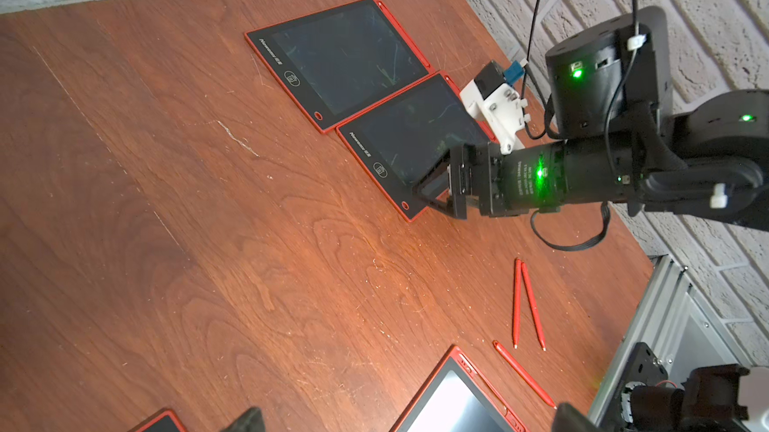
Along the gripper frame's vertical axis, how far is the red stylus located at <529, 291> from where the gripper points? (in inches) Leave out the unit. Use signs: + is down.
5.8

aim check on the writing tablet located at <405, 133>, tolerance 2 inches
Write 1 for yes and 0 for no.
1

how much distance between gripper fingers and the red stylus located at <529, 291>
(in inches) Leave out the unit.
13.8

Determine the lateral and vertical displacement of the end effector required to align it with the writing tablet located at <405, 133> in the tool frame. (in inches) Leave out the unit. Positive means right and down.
-0.4, -1.5

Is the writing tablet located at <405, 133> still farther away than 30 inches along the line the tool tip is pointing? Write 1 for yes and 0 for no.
0

